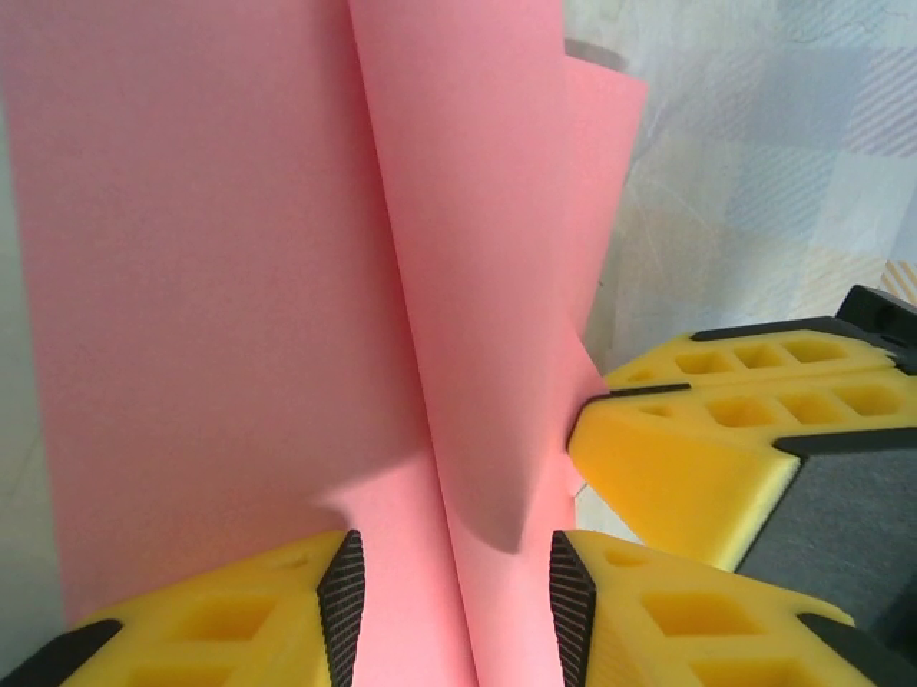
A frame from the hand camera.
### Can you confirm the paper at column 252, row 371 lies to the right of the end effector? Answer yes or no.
No.

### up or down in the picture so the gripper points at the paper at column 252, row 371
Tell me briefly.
Move the hand up.

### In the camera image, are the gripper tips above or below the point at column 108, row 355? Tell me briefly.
In the camera image, the gripper tips are below the point at column 108, row 355.

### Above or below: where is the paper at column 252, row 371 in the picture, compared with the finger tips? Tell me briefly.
The paper at column 252, row 371 appears above the finger tips in the picture.

